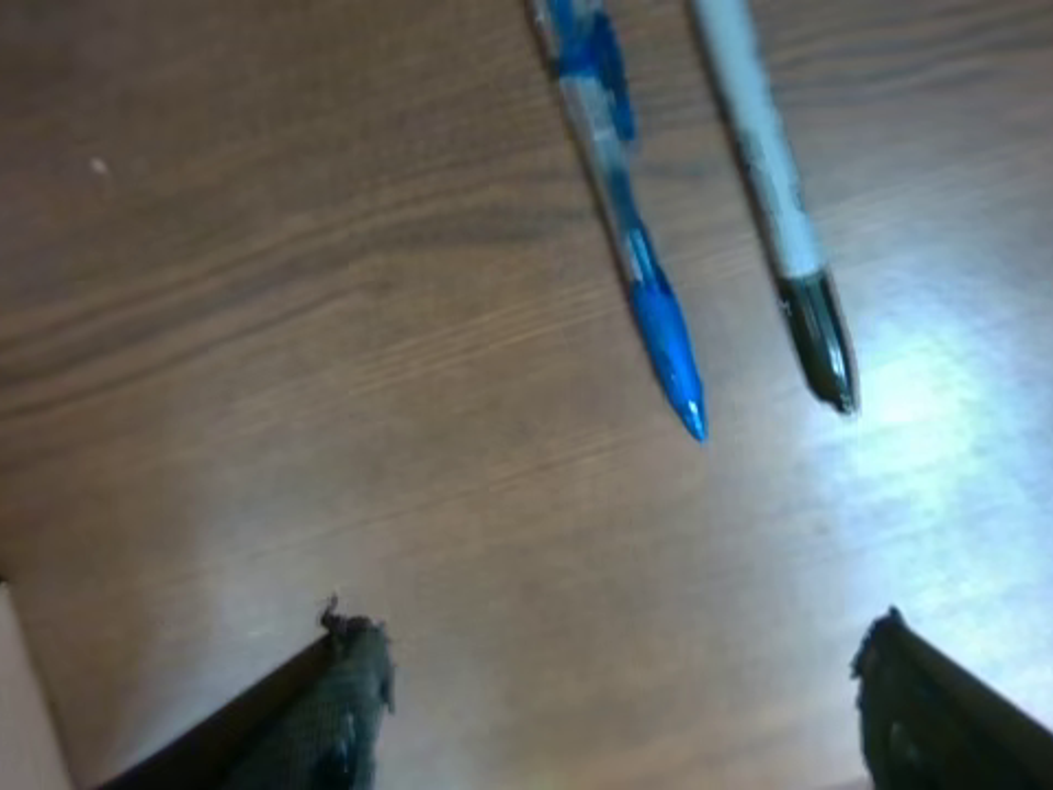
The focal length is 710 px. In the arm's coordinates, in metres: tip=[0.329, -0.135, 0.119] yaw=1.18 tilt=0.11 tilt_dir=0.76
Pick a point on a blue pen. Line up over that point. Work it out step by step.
Blue pen: at (569, 34)
Spot straight below the gripper: (580, 310)
Error right in the picture: about -0.001 m
Error up in the picture: about 0.073 m
Picture right, in the arm's axes = (cos(yaw), sin(yaw)) = (cos(1.18), sin(1.18)) = (0.381, 0.925)
Picture up, in the arm's axes = (-sin(yaw), cos(yaw)) = (-0.925, 0.381)
Move = error right * picture right + error up * picture up = -0.001 * (0.381, 0.925) + 0.073 * (-0.925, 0.381) = (-0.068, 0.027) m
New position = tip + move = (0.329, -0.135) + (-0.068, 0.027) = (0.261, -0.108) m
Length of the move = sqrt((-0.068)^2 + 0.027^2) = 0.073 m
Already lined up (within 0.02 m)? 0.073 >= 0.02, so no
